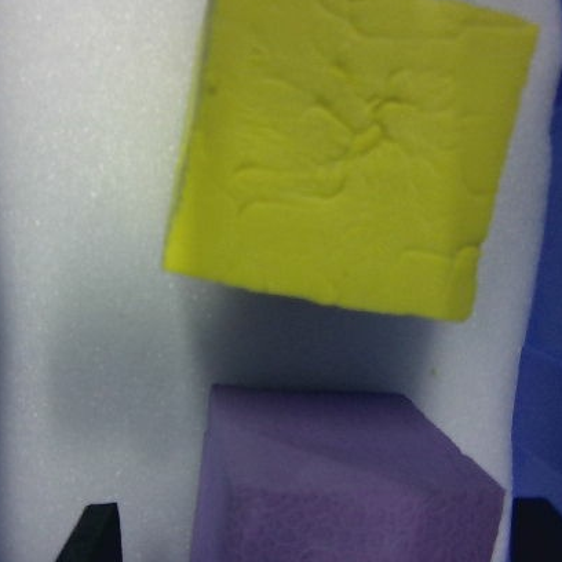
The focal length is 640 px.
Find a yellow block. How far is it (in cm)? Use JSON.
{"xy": [347, 137], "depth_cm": 11.9}
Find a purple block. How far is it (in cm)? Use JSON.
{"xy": [347, 508], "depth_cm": 13.0}
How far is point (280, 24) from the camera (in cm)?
11.5
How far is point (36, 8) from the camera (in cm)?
16.3
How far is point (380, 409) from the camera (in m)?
0.18
